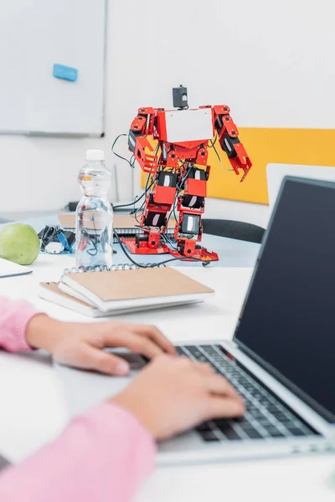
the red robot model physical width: 0.22 meters
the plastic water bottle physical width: 0.07 meters
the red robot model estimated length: 0.34 meters
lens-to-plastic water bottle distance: 1.52 meters
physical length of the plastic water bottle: 0.22 meters
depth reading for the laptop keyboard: 0.87 meters
